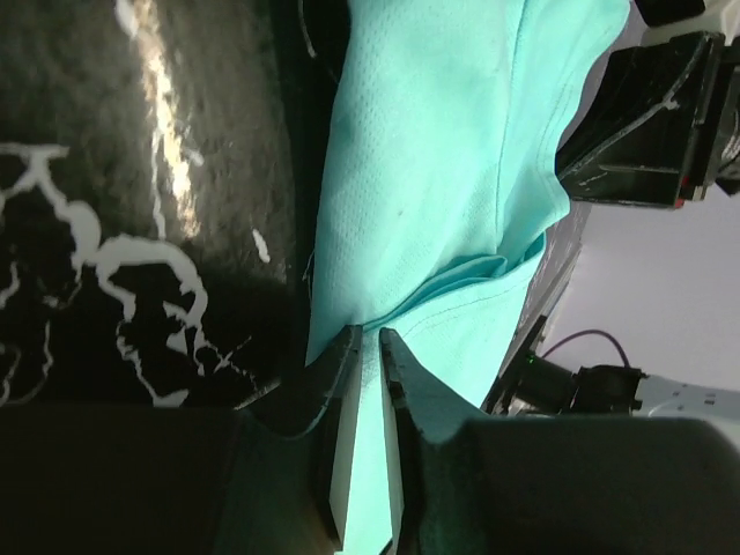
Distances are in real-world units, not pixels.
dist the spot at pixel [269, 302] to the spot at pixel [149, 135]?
0.052 m
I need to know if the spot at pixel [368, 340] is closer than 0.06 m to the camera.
No
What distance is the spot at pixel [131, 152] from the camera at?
0.070 m
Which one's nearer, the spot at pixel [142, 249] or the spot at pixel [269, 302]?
The spot at pixel [142, 249]
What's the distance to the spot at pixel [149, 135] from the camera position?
0.071 m
